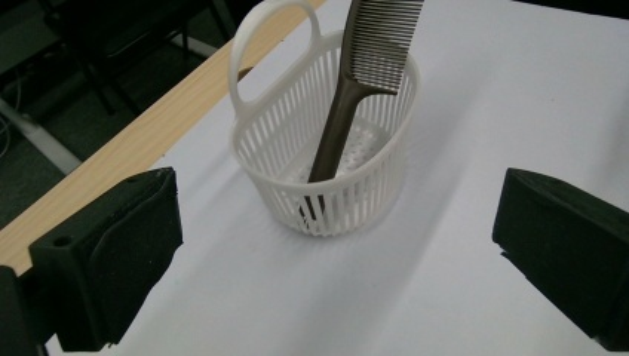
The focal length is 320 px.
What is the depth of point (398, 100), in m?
0.25
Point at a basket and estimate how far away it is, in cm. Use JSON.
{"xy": [281, 119], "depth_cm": 24.0}
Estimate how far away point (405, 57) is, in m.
0.22
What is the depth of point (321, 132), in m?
0.29
